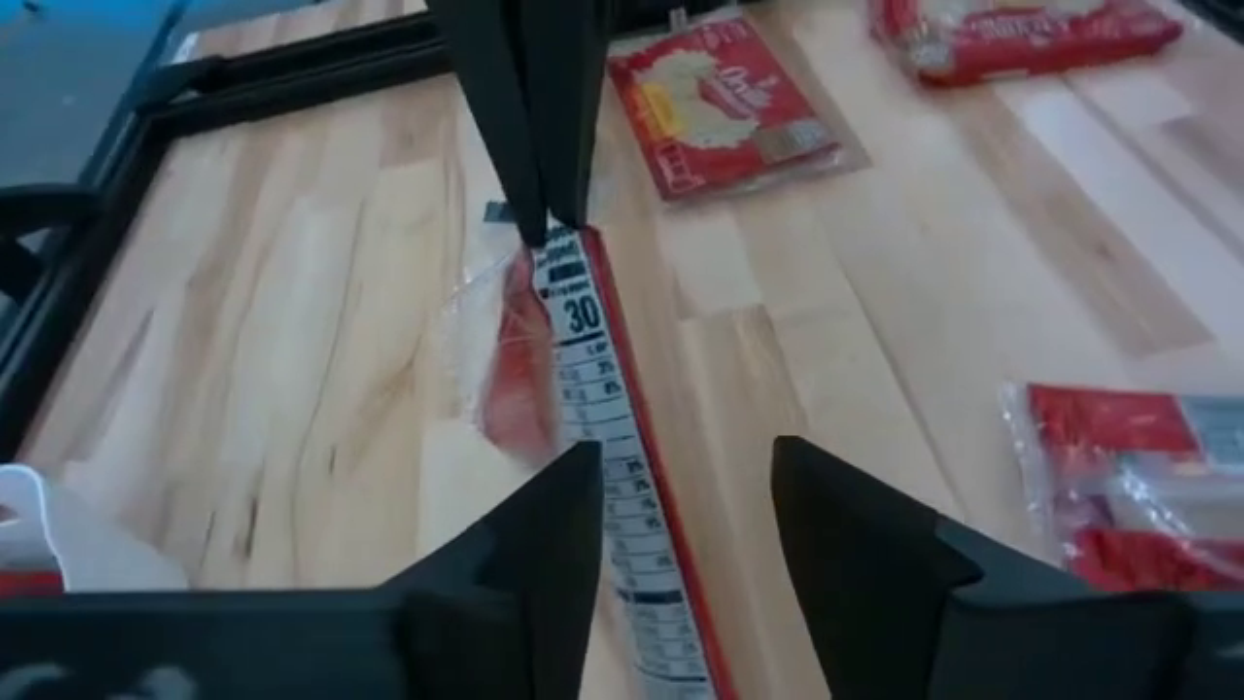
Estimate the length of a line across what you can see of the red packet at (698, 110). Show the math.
Real size ≈ 10.7 cm
Endpoints: (636, 133), (790, 78)
Apparent size = √((790 - 636)² + (133 - 78)²) = 164 px
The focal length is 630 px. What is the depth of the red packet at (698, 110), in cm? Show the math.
Distance from the camera = focal length · real size / apparent size = 630 · 10.7 / 164 = 41.1 cm
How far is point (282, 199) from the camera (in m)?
0.44
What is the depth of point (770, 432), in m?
0.28
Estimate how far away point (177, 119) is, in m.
0.50
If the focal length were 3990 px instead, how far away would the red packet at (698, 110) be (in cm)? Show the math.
Distance from the camera = focal length · real size / apparent size = 3990 · 10.7 / 164 = 260.3 cm
